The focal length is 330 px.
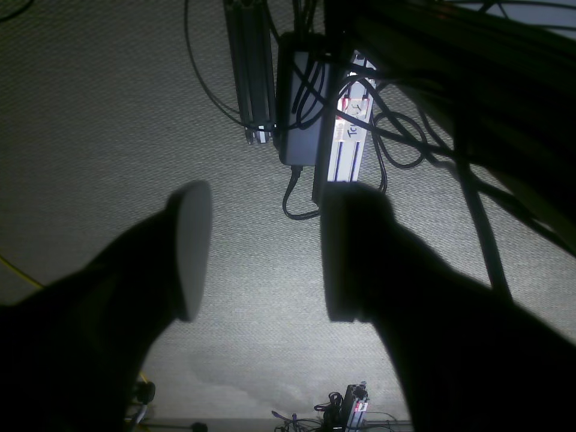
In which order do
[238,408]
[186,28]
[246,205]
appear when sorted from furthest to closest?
1. [238,408]
2. [246,205]
3. [186,28]

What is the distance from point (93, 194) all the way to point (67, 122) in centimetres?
16.4

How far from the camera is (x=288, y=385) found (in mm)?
1206

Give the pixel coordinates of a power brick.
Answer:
(299, 101)

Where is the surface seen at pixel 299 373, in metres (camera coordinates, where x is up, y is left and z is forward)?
(-0.565, -0.039, 1.162)

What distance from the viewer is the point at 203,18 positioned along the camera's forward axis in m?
0.519

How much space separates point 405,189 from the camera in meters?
0.715

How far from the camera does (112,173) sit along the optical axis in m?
0.676

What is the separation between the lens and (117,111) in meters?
0.601

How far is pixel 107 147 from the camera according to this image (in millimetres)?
643

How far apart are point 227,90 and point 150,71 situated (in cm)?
13.7

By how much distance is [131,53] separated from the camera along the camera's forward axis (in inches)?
21.42

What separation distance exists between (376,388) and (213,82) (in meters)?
1.201

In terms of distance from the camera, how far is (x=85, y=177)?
2.230 feet

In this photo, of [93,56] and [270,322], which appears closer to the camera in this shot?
[93,56]

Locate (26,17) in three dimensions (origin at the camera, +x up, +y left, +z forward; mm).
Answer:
(321, 422, 505)

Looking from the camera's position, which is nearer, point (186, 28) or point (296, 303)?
point (186, 28)

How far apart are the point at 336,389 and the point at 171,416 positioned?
2.289 ft
